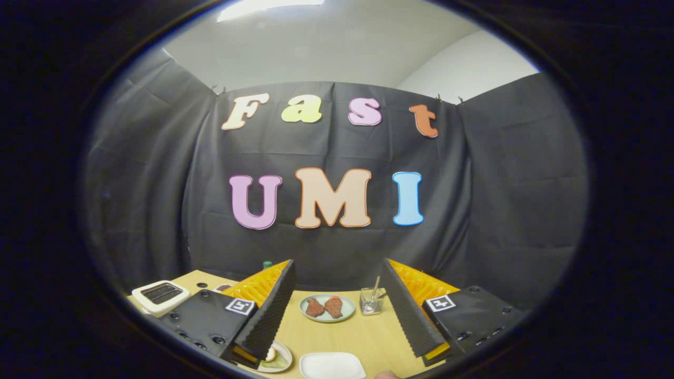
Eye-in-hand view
The round plate at pixel <327, 307> and the surface at <415, 162> are 33.8 inches apart.
Along the camera's viewing axis, the round plate at pixel <327, 307> is 19.7 inches out.
In this image, the depth of the surface at <274, 257> is roughly 29.1 inches.
Looking through the camera, the surface at <415, 162> is about 32.5 inches away.
From where the picture was taken, the surface at <423, 208> is about 31.9 inches away.
The surface at <267, 203> is at a depth of 29.9 inches.
The straight-line distance between the surface at <340, 116> and the surface at <267, 203> is 24.8 inches.
